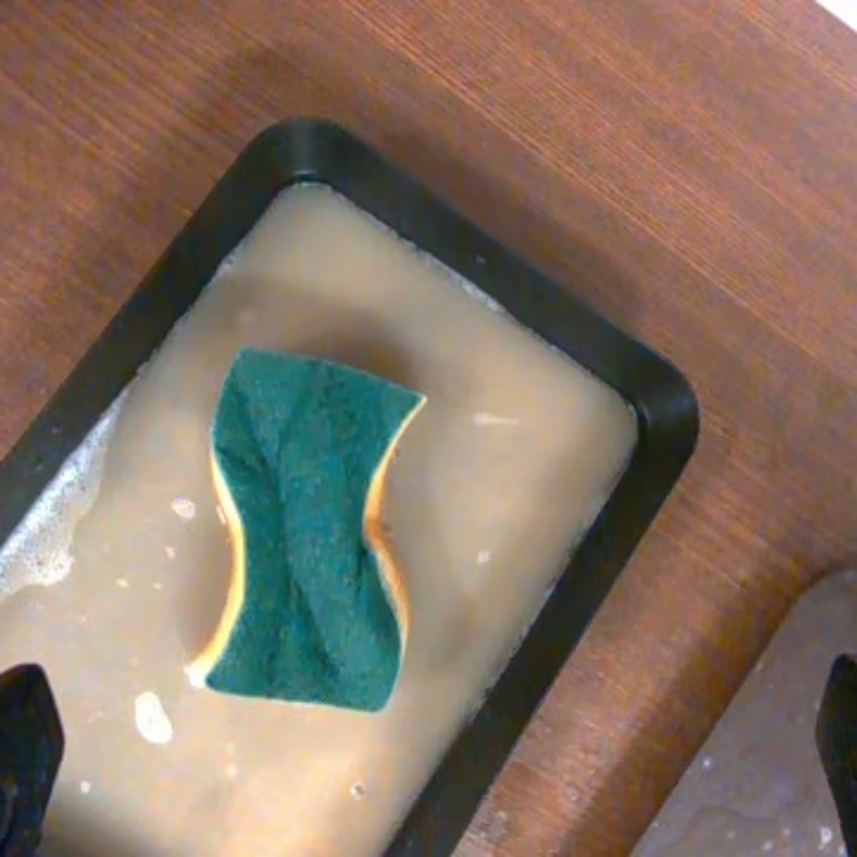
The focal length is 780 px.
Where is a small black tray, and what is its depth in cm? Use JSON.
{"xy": [303, 151], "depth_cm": 27.8}
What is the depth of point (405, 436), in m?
0.30
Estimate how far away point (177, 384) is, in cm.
28.4
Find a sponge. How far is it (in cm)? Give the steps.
Position in the image: (313, 417)
Endpoints: (293, 700), (327, 362)
Apparent span = √((327 - 293)² + (700 - 362)²) = 340 px
True span ≈ 11.3 cm
Distance = focal length · true span / apparent span = 780 · 11.3 / 340 = 25.9 cm
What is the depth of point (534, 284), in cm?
28.3
